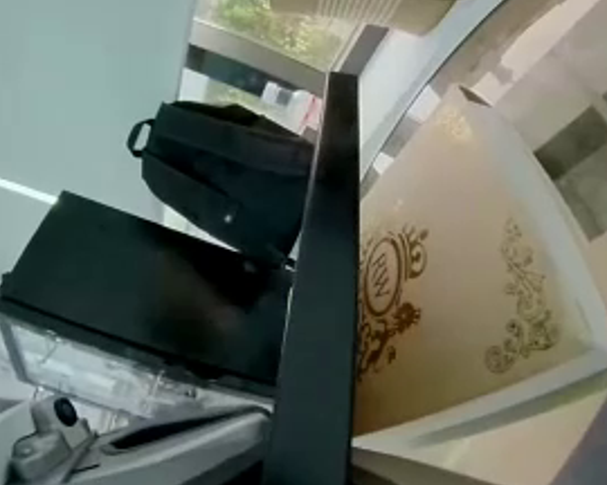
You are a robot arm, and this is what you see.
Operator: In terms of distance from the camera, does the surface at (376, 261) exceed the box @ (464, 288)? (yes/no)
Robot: Yes.
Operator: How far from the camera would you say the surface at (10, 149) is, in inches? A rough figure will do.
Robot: The depth is 42 inches.
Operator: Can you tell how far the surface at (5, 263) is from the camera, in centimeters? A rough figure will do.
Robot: I'd estimate 198 centimeters.
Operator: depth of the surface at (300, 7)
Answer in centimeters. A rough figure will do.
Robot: Looks like 52 centimeters.
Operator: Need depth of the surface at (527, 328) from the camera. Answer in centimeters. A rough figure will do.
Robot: It's about 8 centimeters away.
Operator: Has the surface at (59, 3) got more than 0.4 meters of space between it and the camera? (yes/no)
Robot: Yes.
